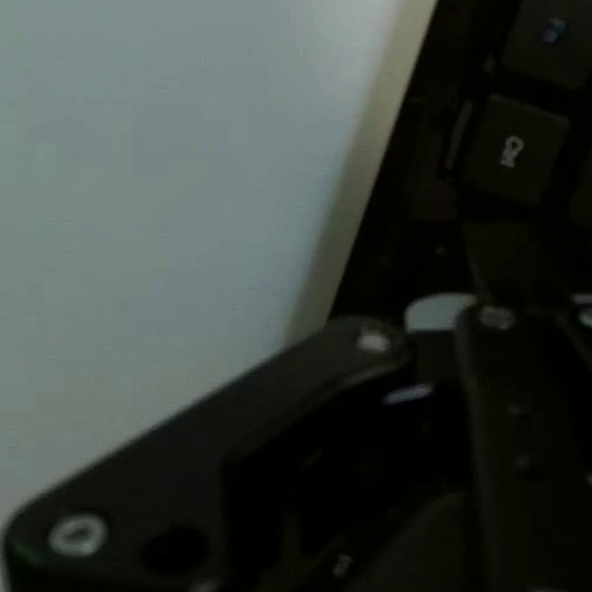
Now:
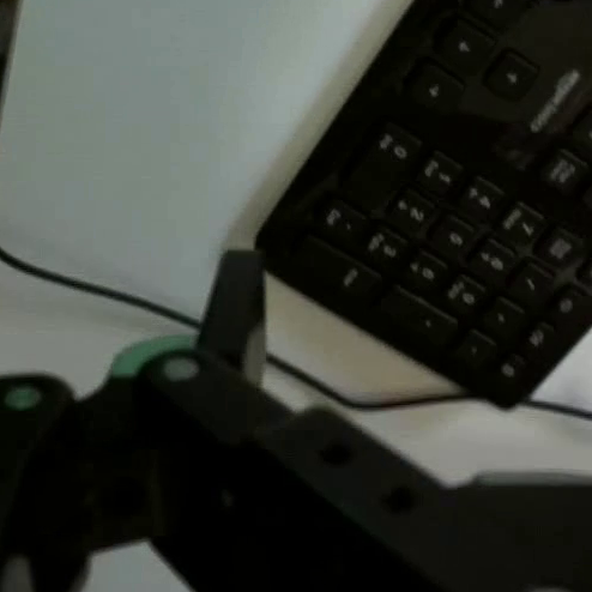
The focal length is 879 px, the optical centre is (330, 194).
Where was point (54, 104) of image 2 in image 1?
out of view
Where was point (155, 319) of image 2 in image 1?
out of view
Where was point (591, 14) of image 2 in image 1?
out of view
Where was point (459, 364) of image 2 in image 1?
out of view
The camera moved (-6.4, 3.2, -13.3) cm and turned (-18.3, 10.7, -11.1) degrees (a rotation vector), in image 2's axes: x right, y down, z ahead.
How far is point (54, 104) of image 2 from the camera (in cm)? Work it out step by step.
Match in image 1: out of view, so can't triangulate
Depth by eye ≈ 34.2 cm
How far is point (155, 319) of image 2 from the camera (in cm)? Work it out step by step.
Match in image 1: out of view, so can't triangulate
Depth by eye ≈ 38.2 cm
